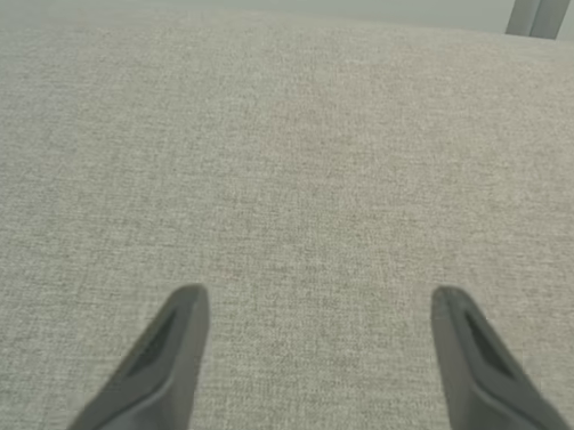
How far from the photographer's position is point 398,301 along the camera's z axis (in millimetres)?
189

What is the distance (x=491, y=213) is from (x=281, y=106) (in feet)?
0.378

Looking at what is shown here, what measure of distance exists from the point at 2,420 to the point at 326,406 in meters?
0.091

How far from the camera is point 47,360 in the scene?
0.165 meters

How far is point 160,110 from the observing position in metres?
0.273

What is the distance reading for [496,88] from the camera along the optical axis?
314mm

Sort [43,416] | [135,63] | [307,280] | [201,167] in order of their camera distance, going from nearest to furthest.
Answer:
1. [43,416]
2. [307,280]
3. [201,167]
4. [135,63]

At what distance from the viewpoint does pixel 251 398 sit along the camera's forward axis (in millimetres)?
159

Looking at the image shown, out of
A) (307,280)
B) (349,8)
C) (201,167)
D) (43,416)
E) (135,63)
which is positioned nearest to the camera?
(43,416)

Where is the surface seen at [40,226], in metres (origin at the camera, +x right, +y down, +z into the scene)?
(-0.090, 0.005, 0.208)

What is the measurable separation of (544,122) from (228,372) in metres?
0.213

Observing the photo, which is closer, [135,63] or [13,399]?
[13,399]

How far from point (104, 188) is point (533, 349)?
16.9cm

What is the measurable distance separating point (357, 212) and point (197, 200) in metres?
0.063

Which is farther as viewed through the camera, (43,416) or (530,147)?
(530,147)

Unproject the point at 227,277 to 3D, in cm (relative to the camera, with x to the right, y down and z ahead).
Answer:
(-2.0, 2.2, 19.3)

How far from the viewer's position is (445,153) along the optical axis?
25.8 cm

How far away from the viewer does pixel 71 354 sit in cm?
16.7

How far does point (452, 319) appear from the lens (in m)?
0.096

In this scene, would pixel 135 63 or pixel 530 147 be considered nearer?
pixel 530 147

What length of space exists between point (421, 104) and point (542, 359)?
0.158m

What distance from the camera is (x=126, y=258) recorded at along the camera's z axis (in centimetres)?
19.8

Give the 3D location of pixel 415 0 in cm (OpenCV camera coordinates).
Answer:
(15.2, -25.1, 68.1)
